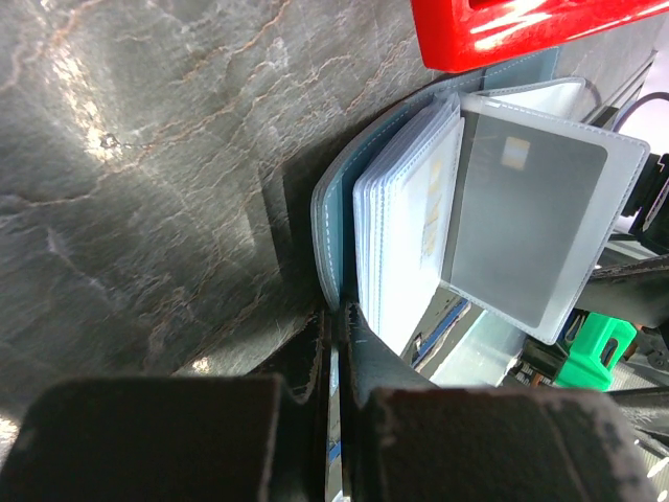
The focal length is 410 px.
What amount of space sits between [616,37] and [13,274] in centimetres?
43.8

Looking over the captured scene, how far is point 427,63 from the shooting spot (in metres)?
0.09

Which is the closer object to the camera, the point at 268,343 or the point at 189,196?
the point at 189,196

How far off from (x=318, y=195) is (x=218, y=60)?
0.04 meters

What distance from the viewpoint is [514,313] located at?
0.19 metres

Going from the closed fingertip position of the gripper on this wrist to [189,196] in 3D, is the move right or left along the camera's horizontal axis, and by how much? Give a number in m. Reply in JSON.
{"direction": "left", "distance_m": 0.031}

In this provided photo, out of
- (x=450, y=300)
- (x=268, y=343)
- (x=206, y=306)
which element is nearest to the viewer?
(x=206, y=306)

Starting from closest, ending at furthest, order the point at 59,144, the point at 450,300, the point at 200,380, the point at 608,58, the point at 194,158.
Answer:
the point at 200,380
the point at 59,144
the point at 194,158
the point at 450,300
the point at 608,58

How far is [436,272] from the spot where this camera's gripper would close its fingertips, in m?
0.06

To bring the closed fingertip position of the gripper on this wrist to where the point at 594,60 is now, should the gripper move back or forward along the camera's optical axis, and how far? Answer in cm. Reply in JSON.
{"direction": "forward", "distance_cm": 16.7}

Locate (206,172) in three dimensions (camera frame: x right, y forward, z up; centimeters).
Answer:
(-2.9, 9.0, 1.8)

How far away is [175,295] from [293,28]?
2.64 inches

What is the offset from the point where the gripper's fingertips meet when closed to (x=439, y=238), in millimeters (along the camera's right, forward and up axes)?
(44, 27, 25)

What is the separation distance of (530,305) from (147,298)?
15.3 centimetres

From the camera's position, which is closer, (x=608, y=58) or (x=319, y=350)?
(x=319, y=350)

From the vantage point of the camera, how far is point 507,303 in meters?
0.19

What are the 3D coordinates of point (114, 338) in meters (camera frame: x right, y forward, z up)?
(-0.050, 0.089, -0.019)

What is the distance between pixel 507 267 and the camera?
0.18m

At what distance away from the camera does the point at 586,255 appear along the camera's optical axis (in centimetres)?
14.7

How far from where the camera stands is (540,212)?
0.15m

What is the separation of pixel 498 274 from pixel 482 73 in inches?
3.32

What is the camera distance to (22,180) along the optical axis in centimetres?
6.4

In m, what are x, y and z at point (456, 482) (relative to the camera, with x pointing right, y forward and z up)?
(0.008, 0.029, -0.016)

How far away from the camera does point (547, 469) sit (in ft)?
0.10

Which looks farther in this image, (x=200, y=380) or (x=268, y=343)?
(x=268, y=343)

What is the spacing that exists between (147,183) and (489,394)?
0.241 ft

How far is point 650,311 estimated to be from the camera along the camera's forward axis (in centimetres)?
17.4
